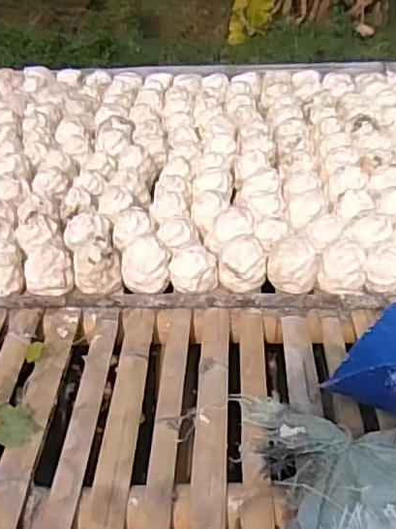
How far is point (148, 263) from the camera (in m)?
1.103
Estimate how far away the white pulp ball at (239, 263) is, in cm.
113.2
